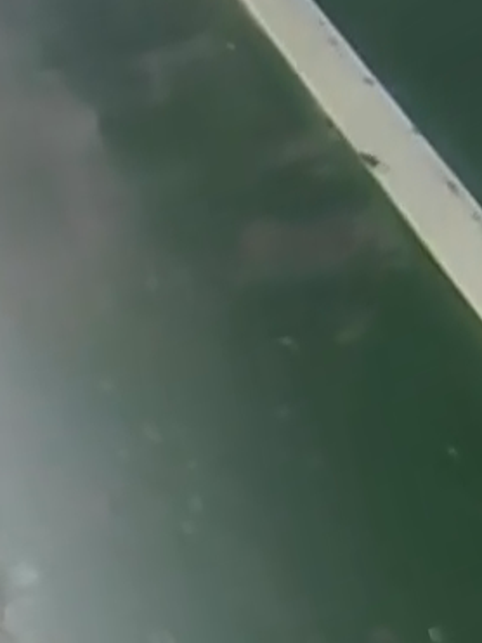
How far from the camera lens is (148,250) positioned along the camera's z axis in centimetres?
51.4

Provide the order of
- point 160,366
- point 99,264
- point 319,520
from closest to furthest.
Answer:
point 319,520 < point 160,366 < point 99,264

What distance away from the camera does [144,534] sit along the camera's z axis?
40.3cm

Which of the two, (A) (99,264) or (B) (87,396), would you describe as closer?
(B) (87,396)

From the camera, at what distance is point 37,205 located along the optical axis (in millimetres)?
539

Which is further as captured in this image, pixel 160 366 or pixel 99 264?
pixel 99 264

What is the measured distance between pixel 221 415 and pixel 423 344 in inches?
4.08

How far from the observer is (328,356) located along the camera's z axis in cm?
47.1

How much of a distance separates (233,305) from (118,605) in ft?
0.543

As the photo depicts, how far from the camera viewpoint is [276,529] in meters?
0.403

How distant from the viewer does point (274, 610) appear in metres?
0.378

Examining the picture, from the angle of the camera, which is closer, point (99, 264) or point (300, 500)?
point (300, 500)

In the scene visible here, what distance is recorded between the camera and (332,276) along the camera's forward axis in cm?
51.1

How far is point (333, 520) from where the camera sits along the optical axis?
1.329ft

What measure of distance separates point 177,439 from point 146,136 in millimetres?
208

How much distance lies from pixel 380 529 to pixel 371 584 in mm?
27

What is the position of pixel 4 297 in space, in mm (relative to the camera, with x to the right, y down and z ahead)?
(-111, -11, 489)

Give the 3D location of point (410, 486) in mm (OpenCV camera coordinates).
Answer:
(69, 68, 421)

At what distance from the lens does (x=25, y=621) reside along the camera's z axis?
369 millimetres

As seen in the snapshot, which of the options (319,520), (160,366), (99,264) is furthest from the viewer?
(99,264)

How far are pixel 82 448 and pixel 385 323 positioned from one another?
0.507ft

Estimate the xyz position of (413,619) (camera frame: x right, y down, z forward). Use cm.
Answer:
(6.5, 11.1, 37.6)

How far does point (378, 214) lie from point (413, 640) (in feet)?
0.799
